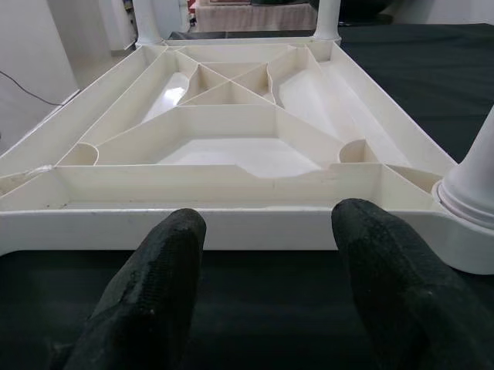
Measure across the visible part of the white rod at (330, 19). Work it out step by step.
Actual size ≈ 3.5 cm
Opposite edges: (317, 19), (338, 20)
Size in pixels = √((338 − 317)² + (20 − 19)²) = 21 px
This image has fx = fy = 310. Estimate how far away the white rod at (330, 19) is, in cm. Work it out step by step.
Distance from the camera = focal length × actual size ÷ size in pixels = 310 × 3.5 ÷ 21 = 51.7 cm
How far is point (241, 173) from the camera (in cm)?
17.7
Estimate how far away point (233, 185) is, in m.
0.18
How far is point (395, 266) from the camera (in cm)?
6.5
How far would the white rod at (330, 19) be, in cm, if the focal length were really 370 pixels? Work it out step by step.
Distance from the camera = focal length × actual size ÷ size in pixels = 370 × 3.5 ÷ 21 = 61.7 cm
